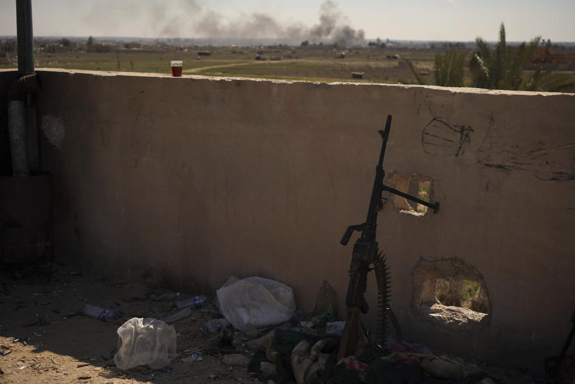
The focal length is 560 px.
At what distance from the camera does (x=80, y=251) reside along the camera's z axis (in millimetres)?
6062

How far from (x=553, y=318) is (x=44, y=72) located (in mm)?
5307

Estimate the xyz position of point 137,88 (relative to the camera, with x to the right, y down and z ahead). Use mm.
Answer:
(-1445, -995, 5375)

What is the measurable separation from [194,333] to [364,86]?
2.46 m

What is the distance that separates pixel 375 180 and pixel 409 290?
1.19 m

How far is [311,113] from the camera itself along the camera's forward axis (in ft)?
15.0

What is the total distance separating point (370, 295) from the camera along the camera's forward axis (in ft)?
14.8

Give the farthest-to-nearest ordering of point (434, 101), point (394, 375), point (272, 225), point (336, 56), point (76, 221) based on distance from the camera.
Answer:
point (336, 56), point (76, 221), point (272, 225), point (434, 101), point (394, 375)

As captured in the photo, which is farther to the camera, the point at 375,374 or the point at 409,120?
the point at 409,120

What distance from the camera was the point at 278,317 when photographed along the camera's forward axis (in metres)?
4.75

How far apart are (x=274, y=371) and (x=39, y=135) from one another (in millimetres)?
3797

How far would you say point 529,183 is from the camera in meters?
3.81

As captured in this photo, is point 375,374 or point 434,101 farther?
point 434,101

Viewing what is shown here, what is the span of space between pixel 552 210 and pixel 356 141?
1.49 meters

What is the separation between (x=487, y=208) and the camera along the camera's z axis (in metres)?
3.97

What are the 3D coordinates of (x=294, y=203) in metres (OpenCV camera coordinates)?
(0.06, 0.10, 4.77)

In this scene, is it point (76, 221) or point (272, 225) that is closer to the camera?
point (272, 225)

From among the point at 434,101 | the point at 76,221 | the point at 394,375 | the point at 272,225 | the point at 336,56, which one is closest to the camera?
the point at 394,375

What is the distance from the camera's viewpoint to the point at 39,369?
4.12m

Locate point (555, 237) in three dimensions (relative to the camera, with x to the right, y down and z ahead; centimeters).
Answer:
(181, 31, 377)

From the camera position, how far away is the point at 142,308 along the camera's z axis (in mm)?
5219

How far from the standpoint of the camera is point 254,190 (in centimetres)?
495

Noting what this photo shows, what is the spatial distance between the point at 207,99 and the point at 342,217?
5.40 ft
